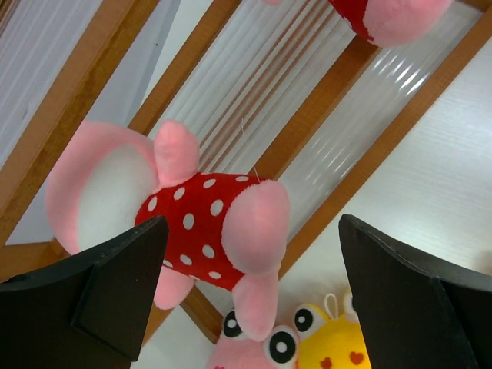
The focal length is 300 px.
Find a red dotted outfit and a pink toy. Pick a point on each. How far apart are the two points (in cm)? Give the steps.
Red dotted outfit: at (194, 207), depth ≈ 16.7 cm
Pink toy: at (115, 178), depth ≈ 17.8 cm
Offset across the image ≈ 5.2 cm
Depth offset = 17.8 - 16.7 = 1.1 cm
Distance = sqrt(offset across the image^2 + depth offset^2) = sqrt(5.2^2 + 1.1^2) = 5.3 cm
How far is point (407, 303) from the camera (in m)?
0.083
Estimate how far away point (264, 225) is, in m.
0.146
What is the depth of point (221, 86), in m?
0.426
